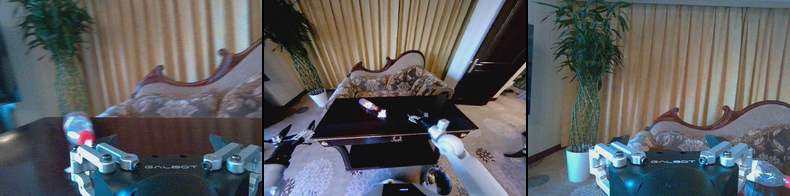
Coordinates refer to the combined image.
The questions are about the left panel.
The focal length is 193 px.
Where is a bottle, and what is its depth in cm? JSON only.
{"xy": [79, 128], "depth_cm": 44.7}
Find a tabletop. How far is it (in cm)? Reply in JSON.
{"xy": [172, 132], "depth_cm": 47.2}
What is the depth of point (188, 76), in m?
2.27
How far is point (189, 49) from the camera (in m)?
2.17
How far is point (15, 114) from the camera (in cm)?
232.3
